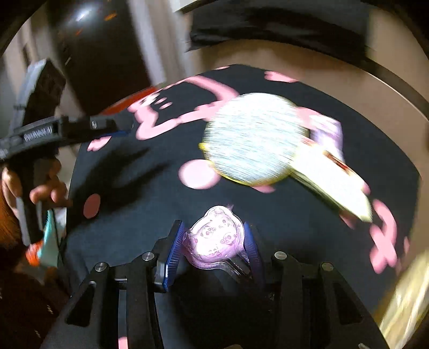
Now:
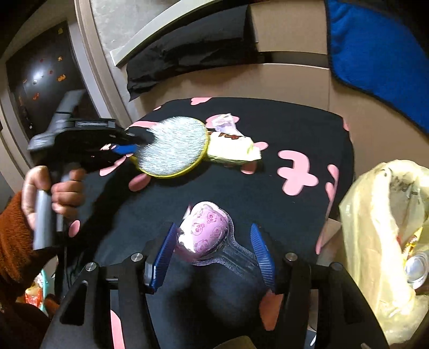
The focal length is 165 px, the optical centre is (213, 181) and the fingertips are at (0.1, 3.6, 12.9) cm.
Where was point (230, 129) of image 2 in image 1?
[334, 148]
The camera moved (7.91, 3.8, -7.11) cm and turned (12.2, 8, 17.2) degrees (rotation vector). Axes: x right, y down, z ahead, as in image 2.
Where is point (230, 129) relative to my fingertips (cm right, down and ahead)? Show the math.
Same point in image 1: (334, 148)
Lens distortion: too large to triangulate
Depth ~ 25.9 cm
Right of the camera ~ 2.7 cm
Down from the camera ~ -8.5 cm
Offset = (right, down, depth) - fingertips = (2.7, -8.5, 25.9) - (0.1, 3.6, 12.9) = (2.6, -12.1, 13.0) cm
Is that point where the fingertips would close? no
